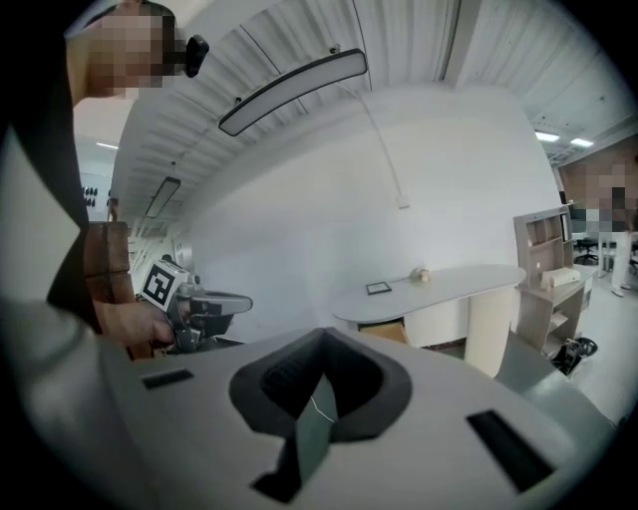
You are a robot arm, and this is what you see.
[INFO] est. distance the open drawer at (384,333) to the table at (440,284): 1.4ft
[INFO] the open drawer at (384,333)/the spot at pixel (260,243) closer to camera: The open drawer at (384,333)
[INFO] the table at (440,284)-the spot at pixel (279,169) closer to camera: The table at (440,284)
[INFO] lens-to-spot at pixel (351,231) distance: 4.0ft
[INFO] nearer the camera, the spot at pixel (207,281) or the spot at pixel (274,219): The spot at pixel (274,219)
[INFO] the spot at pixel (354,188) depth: 3.9ft
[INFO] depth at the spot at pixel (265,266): 5.1ft
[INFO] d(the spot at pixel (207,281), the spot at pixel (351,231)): 7.4ft
